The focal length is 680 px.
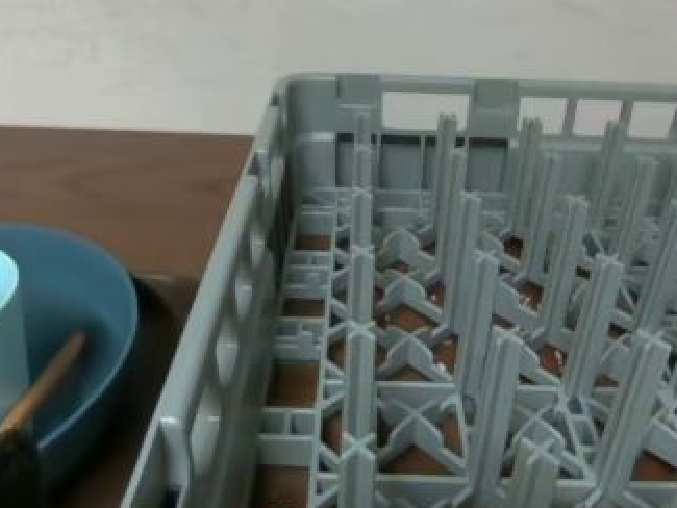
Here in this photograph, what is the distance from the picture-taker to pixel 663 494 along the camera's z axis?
27.4cm

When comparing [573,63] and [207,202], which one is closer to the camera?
[207,202]

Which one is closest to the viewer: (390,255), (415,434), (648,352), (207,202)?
(648,352)

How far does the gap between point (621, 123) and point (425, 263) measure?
6.06 inches

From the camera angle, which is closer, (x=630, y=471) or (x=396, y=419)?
(x=630, y=471)

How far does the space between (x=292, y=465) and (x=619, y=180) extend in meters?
0.29

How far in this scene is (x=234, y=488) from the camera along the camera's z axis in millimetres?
250

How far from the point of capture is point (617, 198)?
1.478 feet

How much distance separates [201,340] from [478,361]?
0.484 ft

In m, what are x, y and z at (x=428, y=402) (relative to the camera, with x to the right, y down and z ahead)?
(0.043, 0.070, 0.320)

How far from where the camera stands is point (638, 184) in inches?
15.42

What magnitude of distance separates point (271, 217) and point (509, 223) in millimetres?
193

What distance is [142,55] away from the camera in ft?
1.93

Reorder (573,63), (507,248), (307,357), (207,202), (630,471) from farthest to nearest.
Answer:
(573,63), (207,202), (507,248), (307,357), (630,471)

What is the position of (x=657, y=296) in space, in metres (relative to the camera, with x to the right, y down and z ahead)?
(0.170, 0.023, 0.353)

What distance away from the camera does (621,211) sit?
0.41 metres

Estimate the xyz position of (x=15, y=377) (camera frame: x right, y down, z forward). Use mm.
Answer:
(-127, 49, 272)

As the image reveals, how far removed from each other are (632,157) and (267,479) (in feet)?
1.02

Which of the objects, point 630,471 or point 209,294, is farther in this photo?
point 630,471

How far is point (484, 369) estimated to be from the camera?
0.31 meters

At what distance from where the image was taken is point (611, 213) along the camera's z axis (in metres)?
0.45

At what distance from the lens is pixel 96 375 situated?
1.108 feet

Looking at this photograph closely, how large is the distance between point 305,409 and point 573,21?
0.41 metres
